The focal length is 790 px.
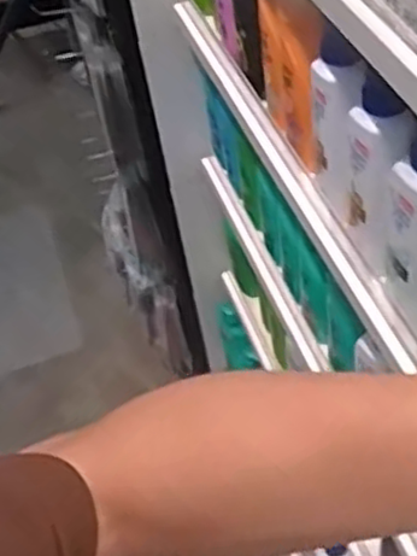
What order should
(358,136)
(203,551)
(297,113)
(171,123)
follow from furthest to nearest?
1. (171,123)
2. (297,113)
3. (358,136)
4. (203,551)

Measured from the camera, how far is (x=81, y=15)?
1152 mm

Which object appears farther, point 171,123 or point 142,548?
point 171,123

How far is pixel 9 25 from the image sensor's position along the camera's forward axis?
2346 millimetres

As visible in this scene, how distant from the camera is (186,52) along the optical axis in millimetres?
1197

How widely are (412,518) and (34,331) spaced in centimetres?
198.5

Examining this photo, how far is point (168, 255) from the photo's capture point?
148.4 centimetres

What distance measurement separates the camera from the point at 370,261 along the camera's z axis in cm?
71.9

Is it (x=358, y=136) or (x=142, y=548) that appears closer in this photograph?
(x=142, y=548)

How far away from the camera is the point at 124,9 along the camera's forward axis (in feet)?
3.641

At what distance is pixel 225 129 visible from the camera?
1.148 m

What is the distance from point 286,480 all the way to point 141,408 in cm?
8.1

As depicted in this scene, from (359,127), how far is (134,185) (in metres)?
0.722

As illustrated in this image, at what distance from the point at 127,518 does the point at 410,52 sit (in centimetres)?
31.9

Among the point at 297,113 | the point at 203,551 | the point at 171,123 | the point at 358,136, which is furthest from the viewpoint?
the point at 171,123

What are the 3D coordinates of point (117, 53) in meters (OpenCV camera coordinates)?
(-0.135, -0.333, 1.156)

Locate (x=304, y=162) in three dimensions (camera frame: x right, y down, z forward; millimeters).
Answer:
(100, -122, 813)

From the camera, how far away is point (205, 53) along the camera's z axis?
1082 mm

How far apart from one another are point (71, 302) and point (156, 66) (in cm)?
114.9

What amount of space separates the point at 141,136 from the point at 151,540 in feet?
3.201

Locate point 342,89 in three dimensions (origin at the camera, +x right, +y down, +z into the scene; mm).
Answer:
(114, -160, 654)

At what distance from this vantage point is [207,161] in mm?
1274

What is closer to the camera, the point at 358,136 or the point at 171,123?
the point at 358,136
